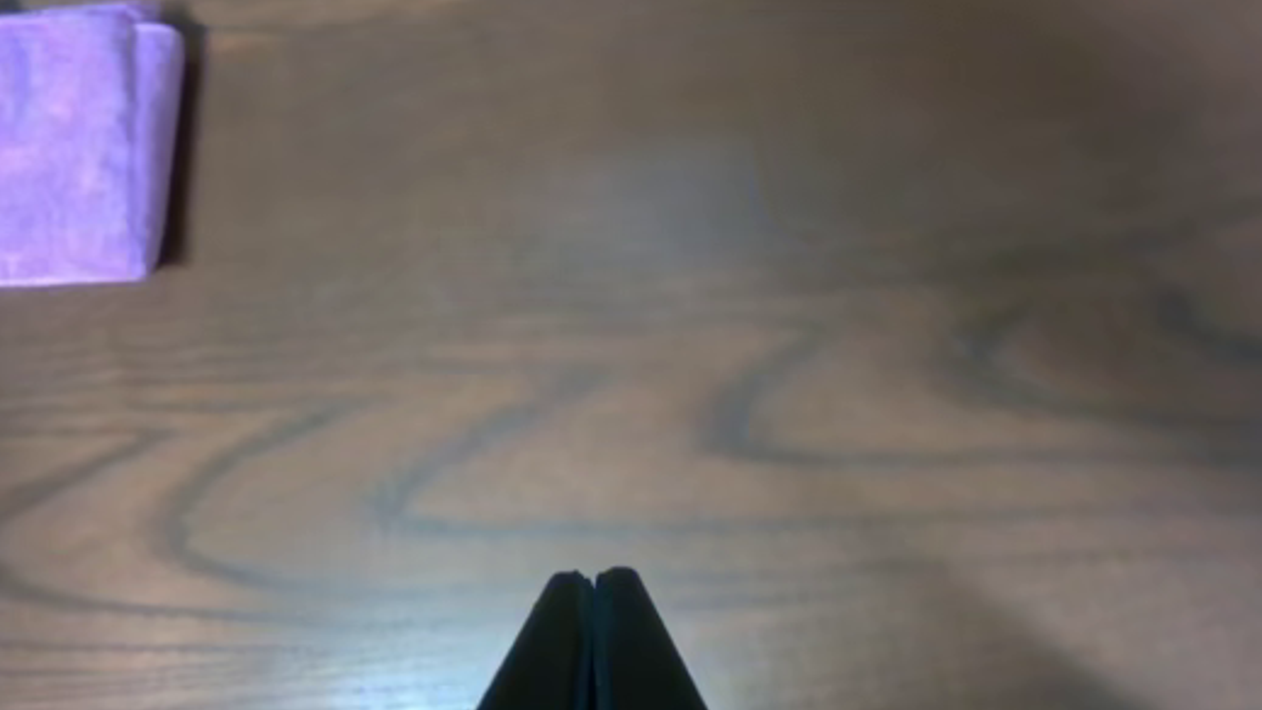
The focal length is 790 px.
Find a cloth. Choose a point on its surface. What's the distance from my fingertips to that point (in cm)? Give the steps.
Where the fingertips would meet: pixel (584, 631), depth ≈ 9.5 cm
Cloth: pixel (6, 113), depth ≈ 33.8 cm
Forward = object depth − fingertip depth = 33.8 − 9.5 = 24.3 cm
Right of the fingertips ≈ -25.1 cm
Down from the fingertips ≈ -13.4 cm
Distance = √(forward² + right² + down²) = √(24.3² + (-25.1)² + (-13.4)²) = 37.4 cm
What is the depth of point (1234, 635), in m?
0.27
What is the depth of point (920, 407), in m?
0.29
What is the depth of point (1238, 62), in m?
0.30
